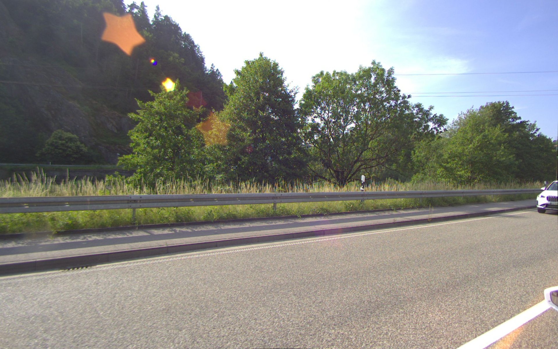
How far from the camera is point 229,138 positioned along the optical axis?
1958 centimetres

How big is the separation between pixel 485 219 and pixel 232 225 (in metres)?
9.38

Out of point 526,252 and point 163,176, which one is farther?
point 163,176

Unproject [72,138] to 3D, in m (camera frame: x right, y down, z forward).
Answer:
(-48.91, -8.58, 66.97)

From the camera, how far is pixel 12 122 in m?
63.8

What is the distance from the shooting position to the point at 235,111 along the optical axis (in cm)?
1934

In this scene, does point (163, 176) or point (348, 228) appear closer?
point (348, 228)

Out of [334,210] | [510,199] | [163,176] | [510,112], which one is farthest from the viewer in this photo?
[510,112]

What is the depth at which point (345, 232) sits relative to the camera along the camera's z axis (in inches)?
306

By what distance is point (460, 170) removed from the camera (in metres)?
33.0

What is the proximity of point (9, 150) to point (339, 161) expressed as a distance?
75050mm

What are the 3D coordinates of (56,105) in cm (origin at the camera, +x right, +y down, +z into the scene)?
(-5631, -1706, 7186)

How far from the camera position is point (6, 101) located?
220 ft

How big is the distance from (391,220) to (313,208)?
2562 millimetres

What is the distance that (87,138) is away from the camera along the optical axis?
72304 millimetres

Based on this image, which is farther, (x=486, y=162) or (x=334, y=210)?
(x=486, y=162)

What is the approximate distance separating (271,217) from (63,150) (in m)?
75.7

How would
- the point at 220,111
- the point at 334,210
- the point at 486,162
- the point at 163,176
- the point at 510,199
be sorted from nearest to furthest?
the point at 334,210 < the point at 510,199 < the point at 163,176 < the point at 220,111 < the point at 486,162

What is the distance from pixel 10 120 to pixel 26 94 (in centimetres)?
1027

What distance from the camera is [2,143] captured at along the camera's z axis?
62.4 meters

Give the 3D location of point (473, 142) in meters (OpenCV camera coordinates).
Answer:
(18.60, -3.19, 27.70)

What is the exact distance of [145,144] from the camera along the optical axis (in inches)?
741

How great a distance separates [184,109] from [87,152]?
62494 millimetres
